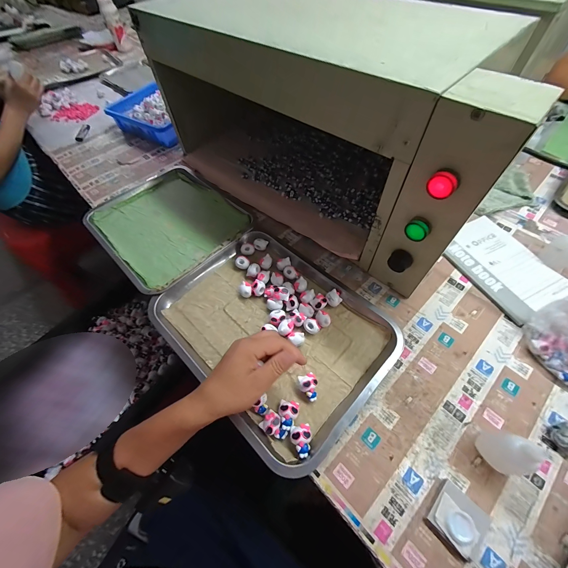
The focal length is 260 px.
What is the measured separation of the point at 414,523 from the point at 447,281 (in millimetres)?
347

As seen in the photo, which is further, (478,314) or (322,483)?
(478,314)

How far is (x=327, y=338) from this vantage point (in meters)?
0.402

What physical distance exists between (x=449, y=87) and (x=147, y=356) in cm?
66.8

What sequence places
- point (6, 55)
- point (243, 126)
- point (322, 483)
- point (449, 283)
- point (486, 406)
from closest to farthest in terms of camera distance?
point (322, 483)
point (486, 406)
point (449, 283)
point (243, 126)
point (6, 55)

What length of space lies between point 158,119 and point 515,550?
3.500 ft

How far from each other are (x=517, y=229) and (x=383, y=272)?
0.308m

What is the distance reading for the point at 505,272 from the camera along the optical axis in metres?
0.449

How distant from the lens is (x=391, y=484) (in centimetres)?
30.5

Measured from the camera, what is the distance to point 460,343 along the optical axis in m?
0.395

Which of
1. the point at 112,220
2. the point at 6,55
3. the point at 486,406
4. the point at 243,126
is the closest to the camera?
the point at 486,406

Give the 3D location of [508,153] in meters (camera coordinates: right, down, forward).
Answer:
(0.194, -0.113, 0.224)

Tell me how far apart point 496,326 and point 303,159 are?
51.1 cm

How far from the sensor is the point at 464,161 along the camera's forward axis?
0.832 ft

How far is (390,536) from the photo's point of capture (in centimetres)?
28.3

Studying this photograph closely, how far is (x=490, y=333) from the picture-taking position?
0.401 metres

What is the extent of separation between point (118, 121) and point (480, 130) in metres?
0.879

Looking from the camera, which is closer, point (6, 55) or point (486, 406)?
point (486, 406)

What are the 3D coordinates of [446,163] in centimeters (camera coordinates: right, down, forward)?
(16.7, -12.3, 26.6)

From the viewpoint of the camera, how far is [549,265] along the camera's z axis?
17.90 inches

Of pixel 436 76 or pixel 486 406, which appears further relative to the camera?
pixel 486 406

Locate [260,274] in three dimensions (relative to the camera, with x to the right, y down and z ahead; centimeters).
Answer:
(-4.1, -1.6, 44.5)

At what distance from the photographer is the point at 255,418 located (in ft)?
1.112
